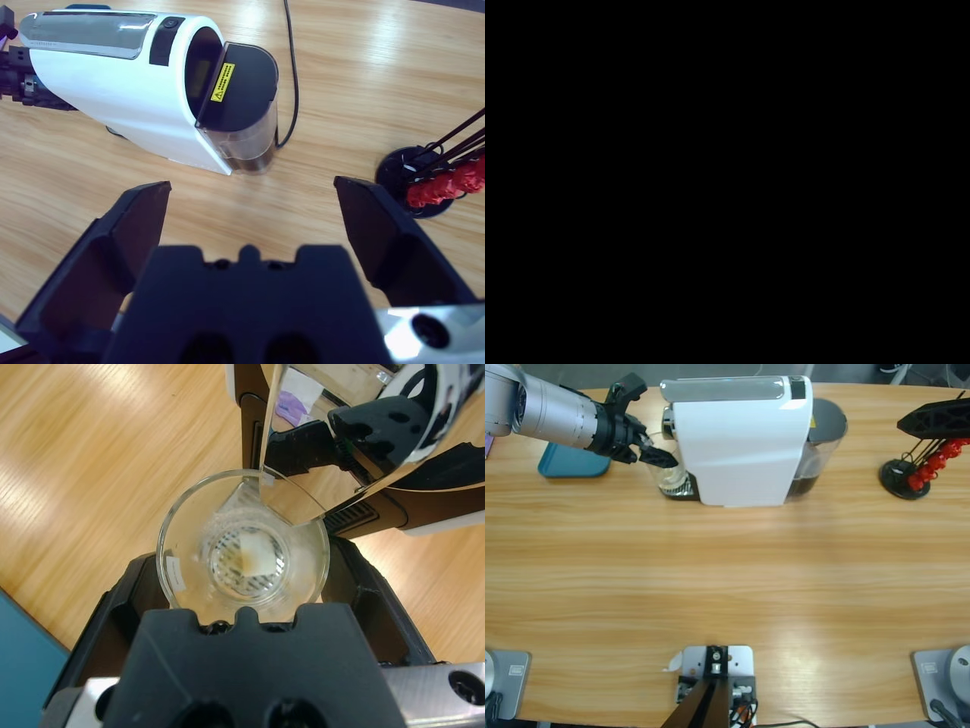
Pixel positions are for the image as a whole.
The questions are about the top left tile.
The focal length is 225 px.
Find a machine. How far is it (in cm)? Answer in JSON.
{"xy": [114, 69], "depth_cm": 20.5}
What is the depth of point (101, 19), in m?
0.208
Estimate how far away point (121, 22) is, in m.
0.201
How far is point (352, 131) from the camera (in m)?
0.373
